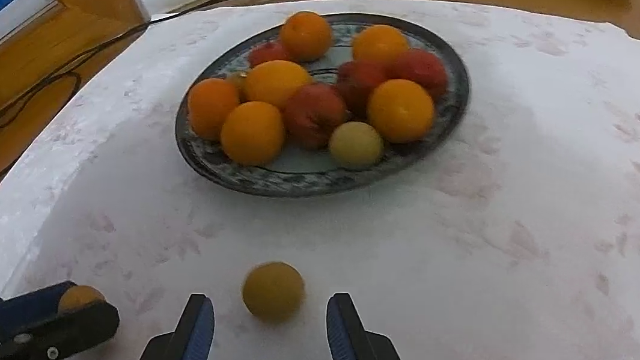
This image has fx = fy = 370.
To end up at the plate at (211, 161), should the pale fruit at (355, 144) be nudged left or right? left
Does the pale fruit at (355, 144) measure over 0.01 m across? Yes
